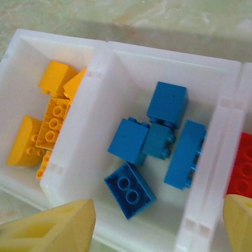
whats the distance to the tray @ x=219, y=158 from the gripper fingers I estimate 6.6 centimetres.
